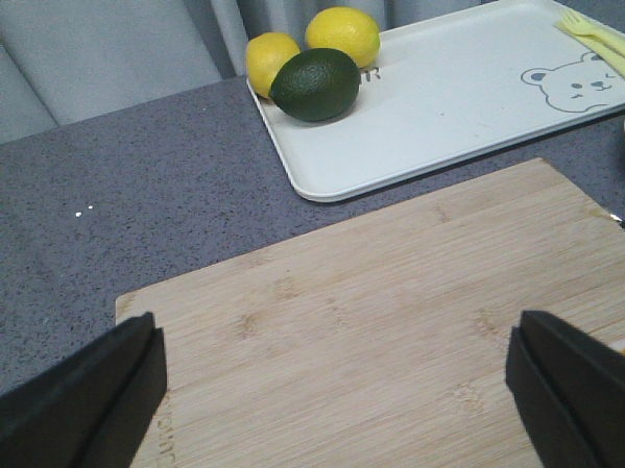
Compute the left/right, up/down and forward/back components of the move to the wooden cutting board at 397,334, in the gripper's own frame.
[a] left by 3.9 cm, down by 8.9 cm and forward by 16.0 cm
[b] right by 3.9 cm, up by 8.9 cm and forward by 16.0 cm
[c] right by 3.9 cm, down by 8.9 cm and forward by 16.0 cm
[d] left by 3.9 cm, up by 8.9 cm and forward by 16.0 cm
[c] right by 3.9 cm, down by 8.9 cm and forward by 16.0 cm

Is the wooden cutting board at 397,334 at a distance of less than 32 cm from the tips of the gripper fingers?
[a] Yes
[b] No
[a] Yes

